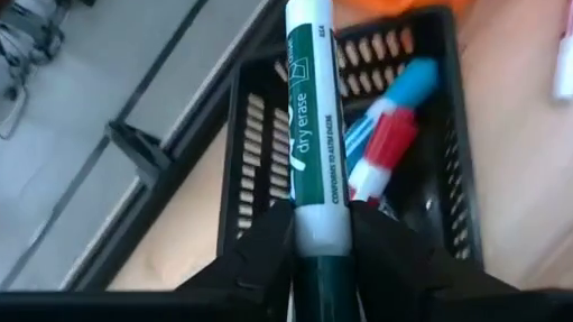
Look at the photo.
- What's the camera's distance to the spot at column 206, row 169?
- 26.2 centimeters or so.
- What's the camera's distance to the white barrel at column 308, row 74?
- 11.0 centimeters or so.
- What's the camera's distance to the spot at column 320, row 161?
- 10.0 centimeters or so.
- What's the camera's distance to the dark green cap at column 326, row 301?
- 8.7 centimeters or so.
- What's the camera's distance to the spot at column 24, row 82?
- 244.0 centimeters or so.
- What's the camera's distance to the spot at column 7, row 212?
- 209.3 centimeters or so.
